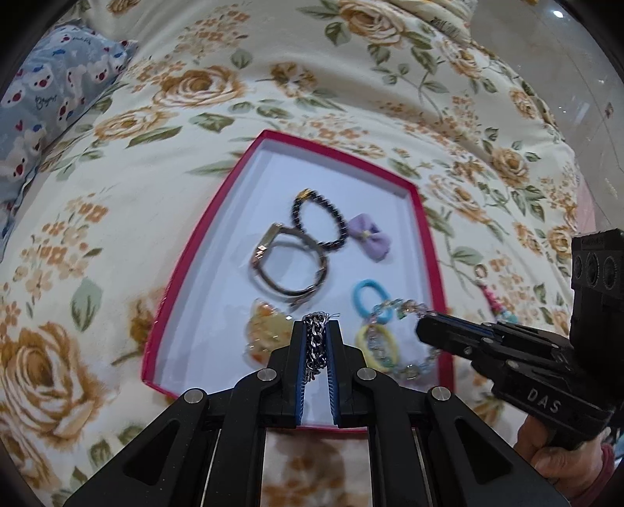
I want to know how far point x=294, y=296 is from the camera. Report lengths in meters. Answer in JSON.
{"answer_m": 0.175}
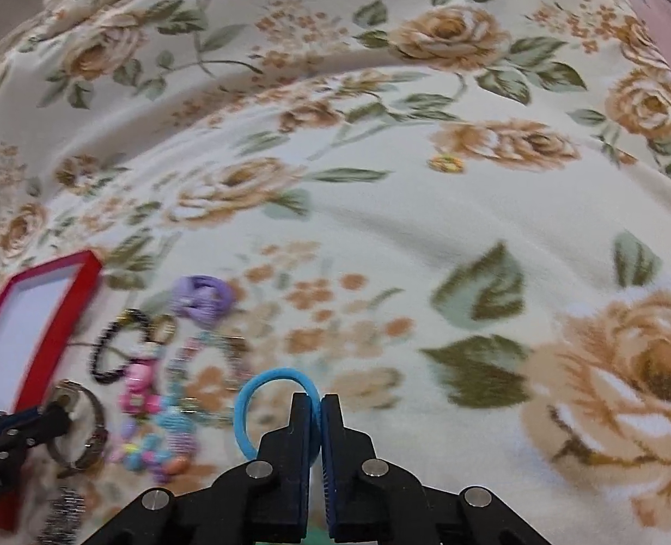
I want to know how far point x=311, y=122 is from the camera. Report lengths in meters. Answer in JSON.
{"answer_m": 0.390}
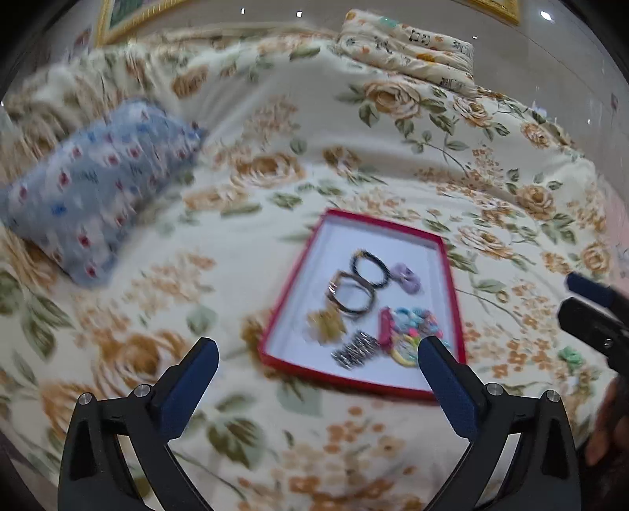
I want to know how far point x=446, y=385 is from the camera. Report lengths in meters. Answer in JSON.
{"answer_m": 0.079}
